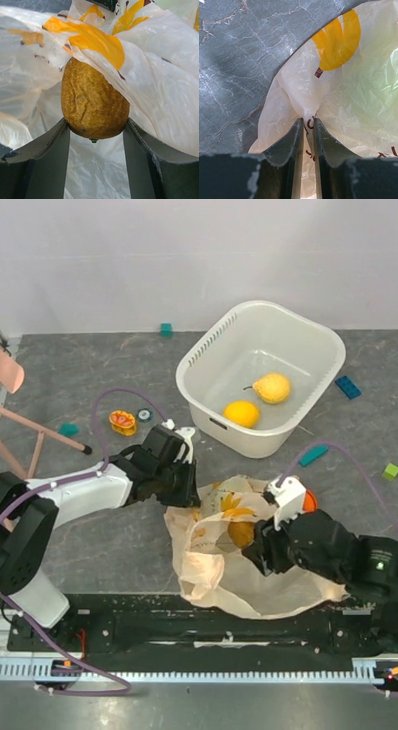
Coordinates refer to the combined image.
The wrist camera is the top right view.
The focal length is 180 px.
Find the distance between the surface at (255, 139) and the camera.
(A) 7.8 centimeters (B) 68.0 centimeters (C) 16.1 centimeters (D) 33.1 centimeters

C

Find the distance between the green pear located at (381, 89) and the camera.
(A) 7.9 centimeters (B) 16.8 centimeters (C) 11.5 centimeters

B

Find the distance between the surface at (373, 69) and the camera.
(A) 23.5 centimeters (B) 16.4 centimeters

B

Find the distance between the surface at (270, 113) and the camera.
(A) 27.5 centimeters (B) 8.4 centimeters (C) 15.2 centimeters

C

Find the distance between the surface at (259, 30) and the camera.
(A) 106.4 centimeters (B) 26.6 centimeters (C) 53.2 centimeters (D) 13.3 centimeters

D

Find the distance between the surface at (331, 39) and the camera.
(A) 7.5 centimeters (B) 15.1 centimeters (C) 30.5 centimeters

B

